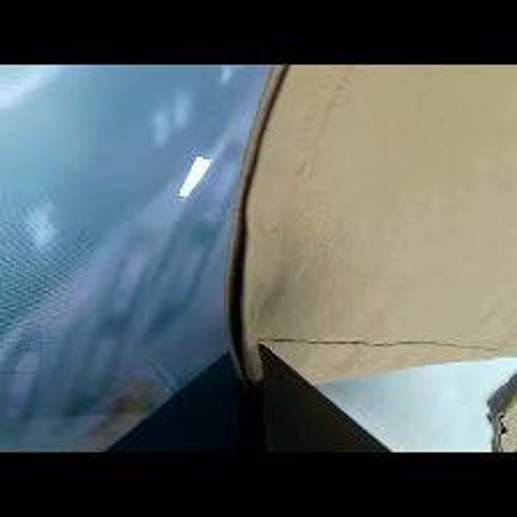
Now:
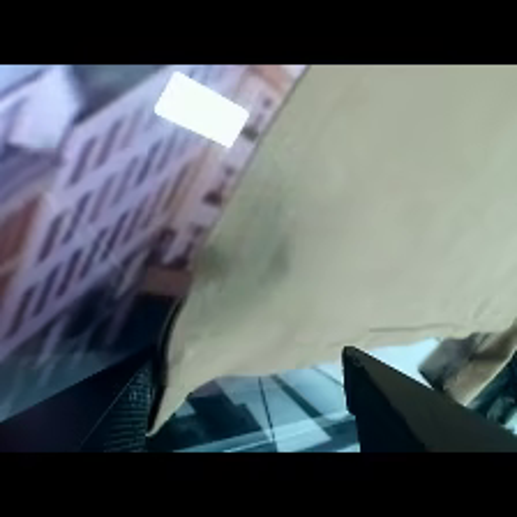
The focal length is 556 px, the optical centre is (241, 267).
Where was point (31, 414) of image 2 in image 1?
on the gripper
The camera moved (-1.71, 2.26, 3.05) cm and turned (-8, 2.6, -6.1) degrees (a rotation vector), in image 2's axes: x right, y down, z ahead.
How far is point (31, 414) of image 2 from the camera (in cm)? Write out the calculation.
Match in image 1: it moves with the camera, so can't triangulate
Depth by eye ~ 10.4 cm
